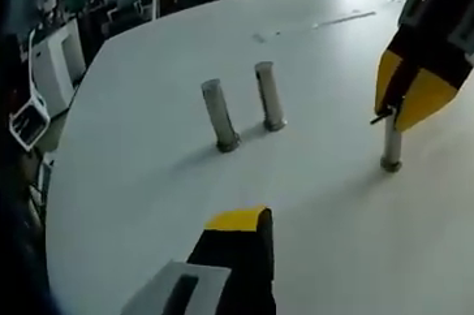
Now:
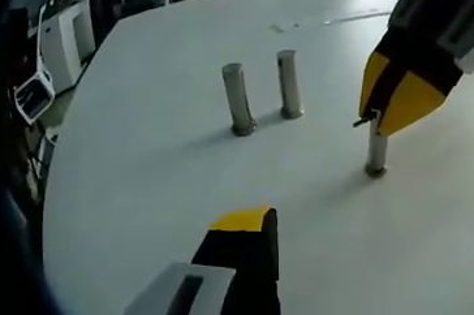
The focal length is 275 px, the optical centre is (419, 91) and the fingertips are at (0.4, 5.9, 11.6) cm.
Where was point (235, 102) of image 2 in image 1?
[217, 118]
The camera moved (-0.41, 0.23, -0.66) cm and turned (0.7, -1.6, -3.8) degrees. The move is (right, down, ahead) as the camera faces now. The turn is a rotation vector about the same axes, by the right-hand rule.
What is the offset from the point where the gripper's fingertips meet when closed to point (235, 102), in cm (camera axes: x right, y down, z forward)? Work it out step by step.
Match in image 1: (217, 118)
Lens distortion: too large to triangulate
Estimated depth ≈ 20.2 cm
Right of the camera ≈ -16.1 cm
Down from the camera ≈ 1.0 cm
Offset = (right, down, depth) - fingertips = (-16.1, 1.0, 20.2) - (0.4, 5.9, 11.6) = (-16.5, -4.9, 8.6) cm
Would closing now pinch that exact spot? no
